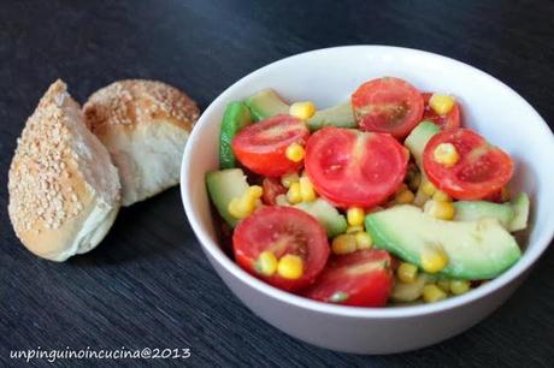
**distance from camera to the bread roll at x=62, y=182, in cm? Round it.**
47cm

**Whats the length of the bread roll at x=62, y=182
Use cm. Round it.**
8cm

**Give an estimate of the overall length of the green avocado slice at x=452, y=236. Use cm. Round it.**
6cm

**What would you say the width of the bread roll at x=62, y=182 is, in cm? Round it.**
5cm

